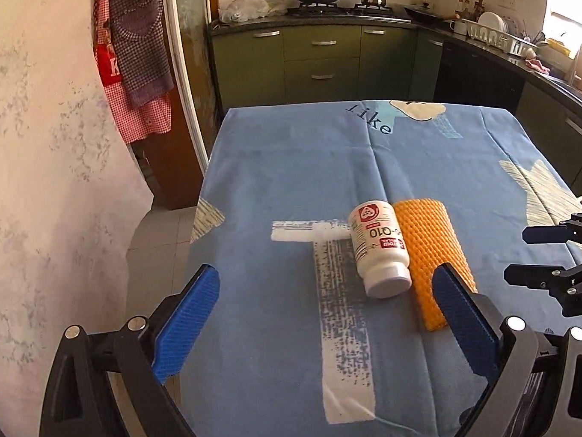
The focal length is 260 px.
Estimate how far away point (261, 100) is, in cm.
151.6
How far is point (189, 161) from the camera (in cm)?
104.4
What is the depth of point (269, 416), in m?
0.14
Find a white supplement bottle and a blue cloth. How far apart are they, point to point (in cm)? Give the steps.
White supplement bottle: at (383, 260), depth ≈ 20.7 cm
Blue cloth: at (292, 299), depth ≈ 22.4 cm
Gap in the image plane ≈ 8.6 cm
Depth gap = 22.4 - 20.7 = 1.7 cm
Distance = √(gap in the image plane² + depth gap²) = √(8.6² + 1.7²) = 8.8 cm
